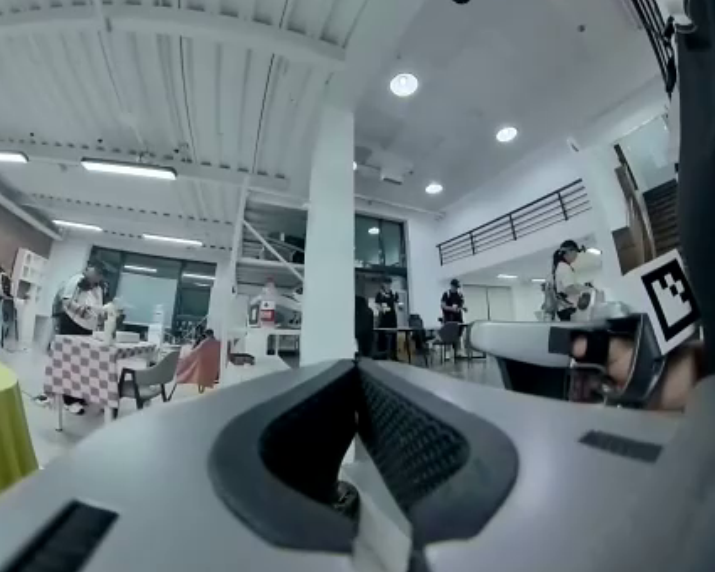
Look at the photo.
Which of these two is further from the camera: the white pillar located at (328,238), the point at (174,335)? point at (174,335)
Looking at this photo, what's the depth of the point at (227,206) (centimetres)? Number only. 382
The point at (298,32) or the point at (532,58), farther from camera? point at (532,58)
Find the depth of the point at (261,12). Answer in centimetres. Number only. 101
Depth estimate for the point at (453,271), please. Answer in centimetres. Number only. 810
